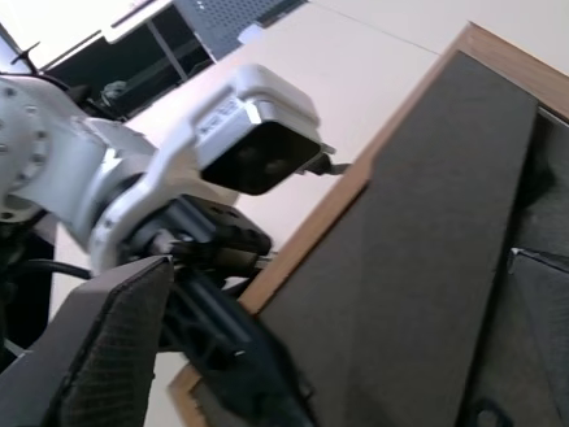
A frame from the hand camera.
Q1. Along the viewing direction, how far away is the fold-out stand located at x=442, y=284?
(A) 138 millimetres
(B) 81 millimetres
A1. A

Q2. Along the viewing direction, how far away is the surface at x=207, y=264?
(A) 113 millimetres
(B) 193 millimetres
(C) 565 millimetres
(D) 330 millimetres
A2. B

Q3. Along the viewing direction, how far away is the surface at x=543, y=297?
(A) 47 millimetres
(B) 128 millimetres
(C) 65 millimetres
(D) 91 millimetres
A3. D

Q4. Along the viewing direction, how far away is the surface at x=248, y=349?
(A) 323 millimetres
(B) 161 millimetres
(C) 458 millimetres
(D) 228 millimetres
A4. B

Q5. Along the viewing direction, how far away is the surface at x=227, y=330?
(A) 339 millimetres
(B) 695 millimetres
(C) 165 millimetres
A5. C

Q6. Along the viewing direction, how far away is the surface at x=459, y=351?
(A) 68 millimetres
(B) 132 millimetres
A6. B

